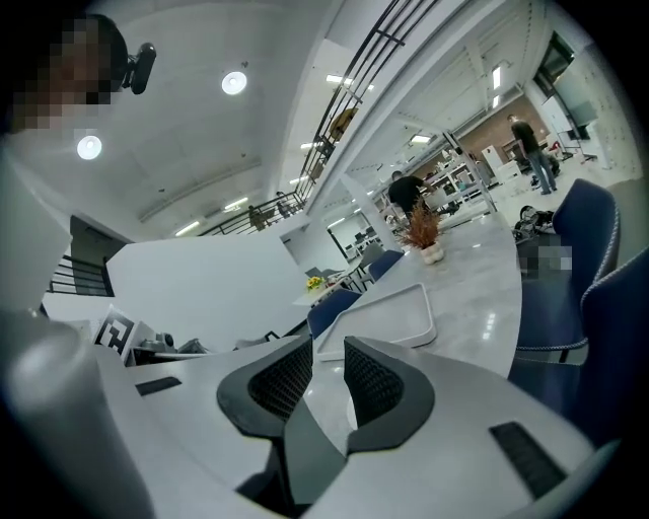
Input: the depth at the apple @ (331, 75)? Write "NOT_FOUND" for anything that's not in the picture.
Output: NOT_FOUND
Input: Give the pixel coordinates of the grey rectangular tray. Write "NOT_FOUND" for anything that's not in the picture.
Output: (380, 319)
